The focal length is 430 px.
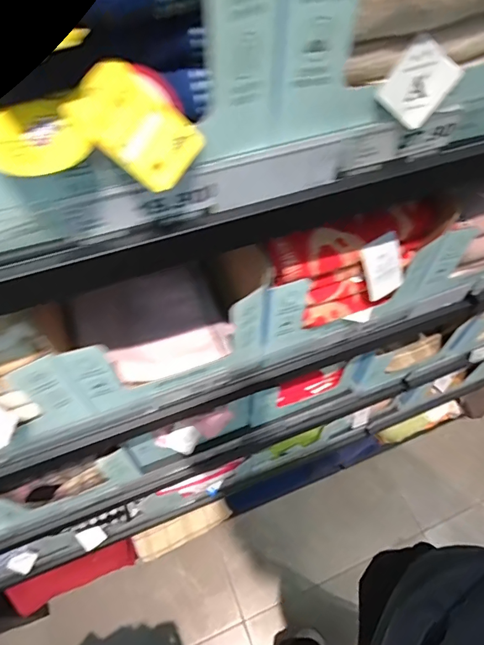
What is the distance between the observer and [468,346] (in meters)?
0.81

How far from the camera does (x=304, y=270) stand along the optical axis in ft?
1.32

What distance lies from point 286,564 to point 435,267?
3.639 feet

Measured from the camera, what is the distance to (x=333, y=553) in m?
1.28

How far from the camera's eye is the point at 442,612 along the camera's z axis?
0.39 metres

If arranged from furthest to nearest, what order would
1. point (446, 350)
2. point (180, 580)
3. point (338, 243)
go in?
point (180, 580) > point (446, 350) > point (338, 243)

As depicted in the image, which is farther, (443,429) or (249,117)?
(443,429)

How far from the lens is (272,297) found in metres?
0.41

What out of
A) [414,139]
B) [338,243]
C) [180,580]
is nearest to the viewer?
[414,139]

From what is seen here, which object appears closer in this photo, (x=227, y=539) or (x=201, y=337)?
(x=201, y=337)

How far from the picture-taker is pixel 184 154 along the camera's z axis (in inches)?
9.18

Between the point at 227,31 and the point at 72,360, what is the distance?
0.929 feet

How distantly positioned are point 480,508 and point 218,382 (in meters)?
1.23

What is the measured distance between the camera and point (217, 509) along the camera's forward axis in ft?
3.75

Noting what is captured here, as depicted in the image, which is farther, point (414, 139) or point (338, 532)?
point (338, 532)

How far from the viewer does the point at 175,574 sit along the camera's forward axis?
1225mm

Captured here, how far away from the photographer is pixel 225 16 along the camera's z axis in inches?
7.73

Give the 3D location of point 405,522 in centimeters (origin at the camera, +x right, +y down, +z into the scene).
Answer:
(50.1, 61.5, 130.5)

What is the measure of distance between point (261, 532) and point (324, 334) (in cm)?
100.5

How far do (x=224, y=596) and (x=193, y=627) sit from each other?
11.1cm

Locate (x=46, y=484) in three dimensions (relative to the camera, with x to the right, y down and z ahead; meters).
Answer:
(-0.268, 0.221, 0.582)

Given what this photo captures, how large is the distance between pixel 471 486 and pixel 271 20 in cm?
150.1

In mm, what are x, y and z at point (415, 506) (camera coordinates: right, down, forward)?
(541, 574, 1324)
